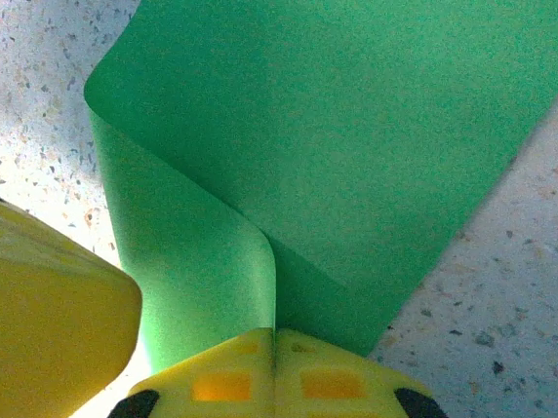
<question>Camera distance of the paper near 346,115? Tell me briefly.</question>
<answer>Approximately 8.1cm.</answer>
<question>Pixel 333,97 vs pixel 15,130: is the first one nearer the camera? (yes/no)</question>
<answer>yes</answer>
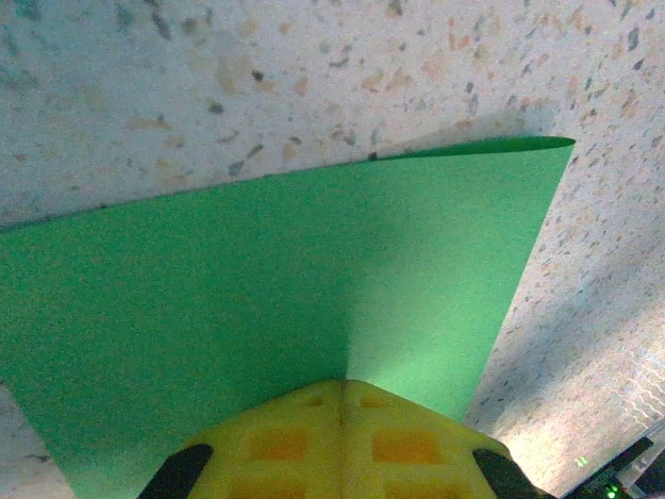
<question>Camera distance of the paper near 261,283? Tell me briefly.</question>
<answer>Approximately 6.5cm.</answer>
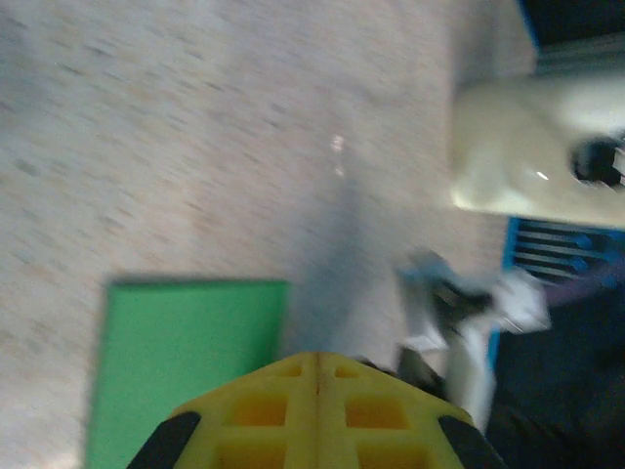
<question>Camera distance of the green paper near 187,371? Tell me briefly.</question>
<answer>Approximately 16.7cm.</answer>
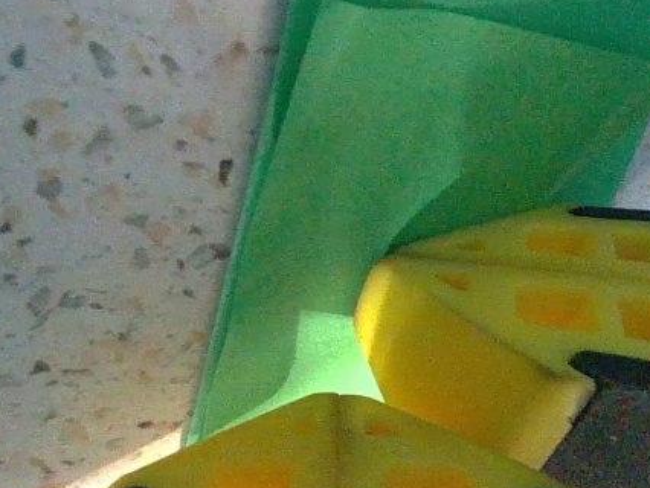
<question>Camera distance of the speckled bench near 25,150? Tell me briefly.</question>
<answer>Approximately 5.9cm.</answer>
